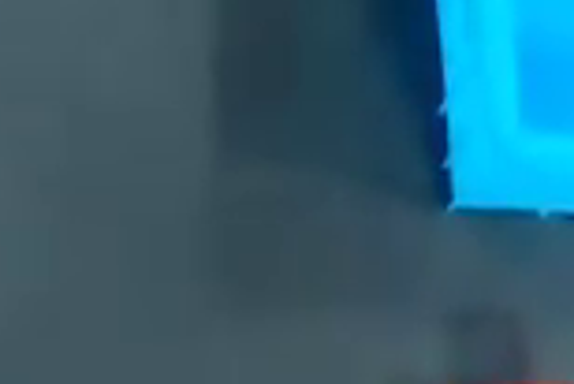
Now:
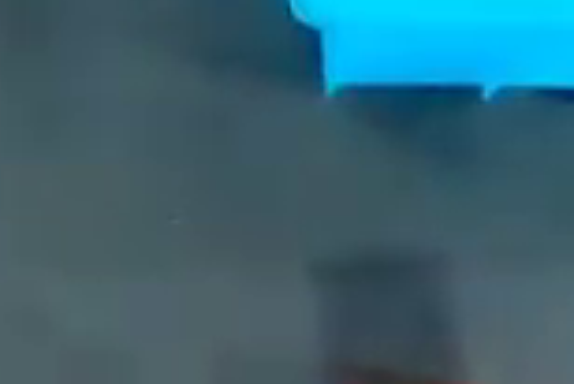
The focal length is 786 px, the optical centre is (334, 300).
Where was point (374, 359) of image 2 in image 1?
[479, 378]
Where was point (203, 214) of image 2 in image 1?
[369, 283]
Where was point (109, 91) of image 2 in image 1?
[303, 200]
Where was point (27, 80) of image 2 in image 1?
[243, 186]
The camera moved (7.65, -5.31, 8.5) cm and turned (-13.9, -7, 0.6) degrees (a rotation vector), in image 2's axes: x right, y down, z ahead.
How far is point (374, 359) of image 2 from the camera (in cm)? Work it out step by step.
Match in image 1: (479, 378)
Lens distortion: small
Without the rotation = (479, 378) rotated by (13.9, 7, -0.6) degrees = (583, 183)
Disparity in x = 583 − 374 = 209 px
Pixels from centre = 583 − 334 = 249 px
Depth = (focal length × move right − pixels from centre × move ahead) / disparity = (786 × 7.65 − 249 × 8.5) / 209 = (6012.9 − 2116.5) / 209 = 3896.4 / 209 = 18.6 cm
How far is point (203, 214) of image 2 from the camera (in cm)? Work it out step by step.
Match in image 1: (369, 283)
Lens distortion: small
Without the rotation = (369, 283) rotated by (13.9, 7, -0.6) degrees = (469, 85)
Disparity in x = 469 − 203 = 266 px
Pixels from centre = 469 − 334 = 135 px
Depth = (focal length × move right − pixels from centre × move ahead) / disparity = (786 × 7.65 − 135 × 8.5) / 266 = (6012.9 − 1147.5) / 266 = 4865.4 / 266 = 18.3 cm
